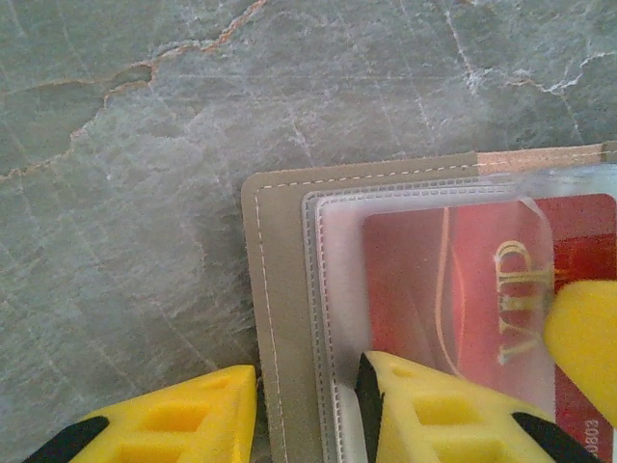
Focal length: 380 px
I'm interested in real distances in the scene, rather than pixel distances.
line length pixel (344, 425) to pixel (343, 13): 4.1 in
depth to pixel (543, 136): 4.2 in
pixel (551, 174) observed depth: 3.7 in
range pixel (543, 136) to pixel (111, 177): 4.6 in
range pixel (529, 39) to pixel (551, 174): 1.6 in
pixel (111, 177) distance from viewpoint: 3.6 in
